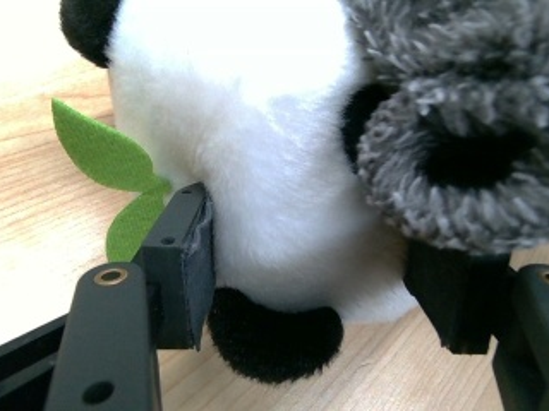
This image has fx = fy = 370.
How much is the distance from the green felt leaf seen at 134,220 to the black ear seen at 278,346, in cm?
6.8 centimetres
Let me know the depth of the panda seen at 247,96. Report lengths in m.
0.076 metres
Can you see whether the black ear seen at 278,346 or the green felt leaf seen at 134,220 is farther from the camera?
the green felt leaf
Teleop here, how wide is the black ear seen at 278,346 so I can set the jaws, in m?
0.016 metres
